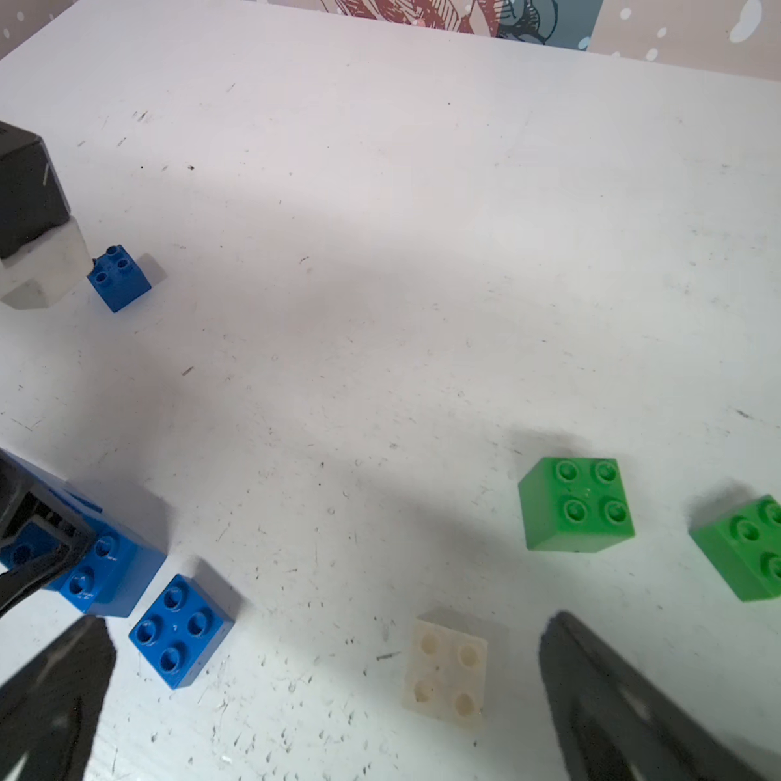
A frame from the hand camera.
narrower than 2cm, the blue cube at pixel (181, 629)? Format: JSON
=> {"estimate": false}
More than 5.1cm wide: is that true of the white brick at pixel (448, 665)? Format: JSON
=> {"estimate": false}
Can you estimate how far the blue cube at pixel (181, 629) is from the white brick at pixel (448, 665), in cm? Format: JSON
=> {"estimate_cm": 11.6}
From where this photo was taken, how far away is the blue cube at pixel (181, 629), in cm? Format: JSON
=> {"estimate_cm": 19.6}
